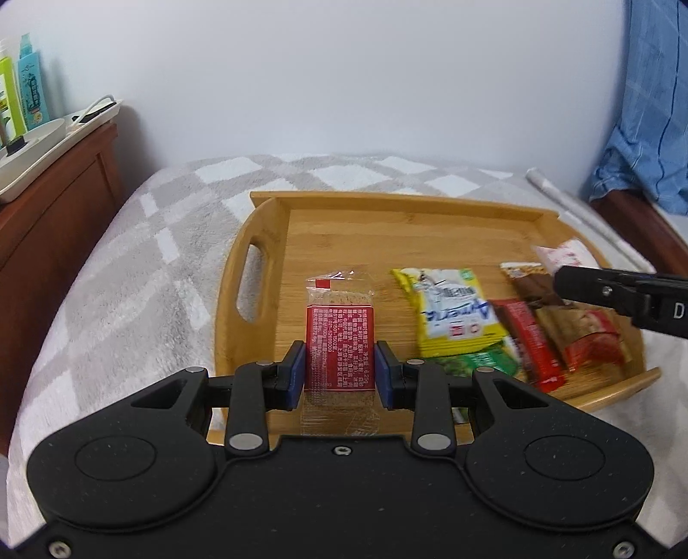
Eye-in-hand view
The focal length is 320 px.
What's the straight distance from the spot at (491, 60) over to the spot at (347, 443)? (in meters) I get 0.579 m.
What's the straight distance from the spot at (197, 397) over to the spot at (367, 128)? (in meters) I get 0.510 m.
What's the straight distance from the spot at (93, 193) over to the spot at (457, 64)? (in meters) I get 0.596 m.
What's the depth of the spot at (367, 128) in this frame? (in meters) Depth: 0.500 m.
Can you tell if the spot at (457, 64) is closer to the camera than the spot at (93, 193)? no
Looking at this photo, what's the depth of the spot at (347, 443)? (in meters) I'd say 0.061 m.
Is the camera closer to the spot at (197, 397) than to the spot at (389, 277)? yes
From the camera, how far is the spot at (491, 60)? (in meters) 0.409 m or so.
